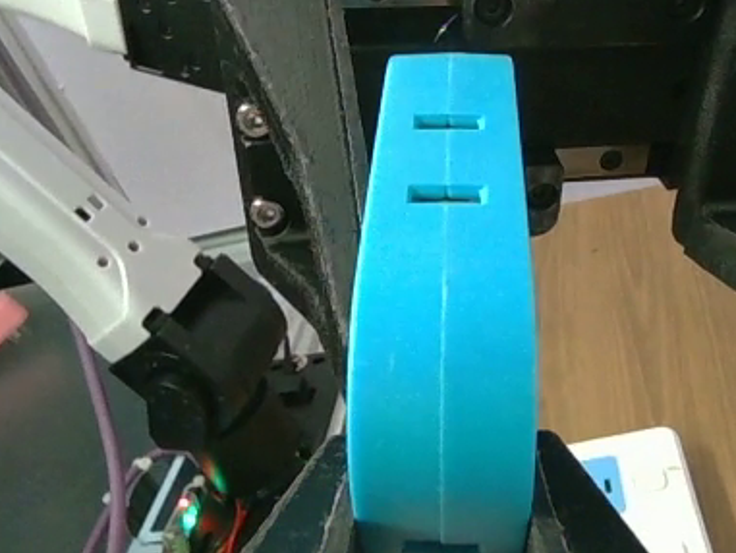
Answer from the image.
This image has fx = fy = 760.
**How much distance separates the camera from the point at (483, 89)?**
It's 9.0 centimetres away.

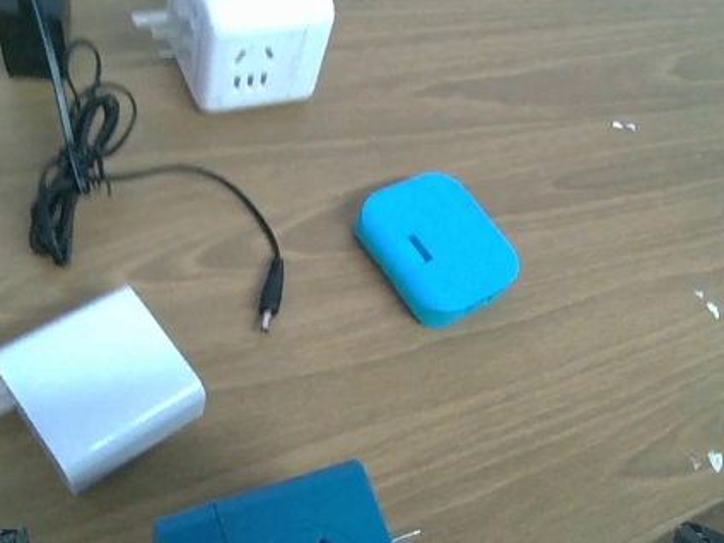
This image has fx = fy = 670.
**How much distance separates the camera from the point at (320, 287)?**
It's 28.4 centimetres away.

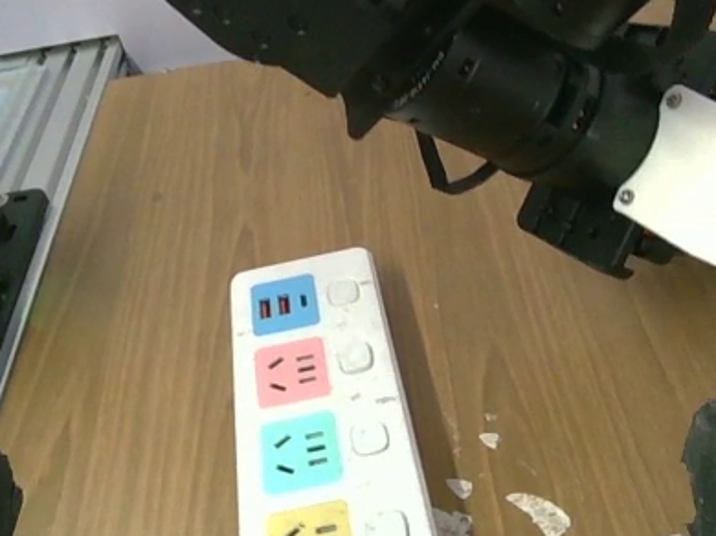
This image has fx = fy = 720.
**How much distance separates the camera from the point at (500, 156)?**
It's 26.3 centimetres away.

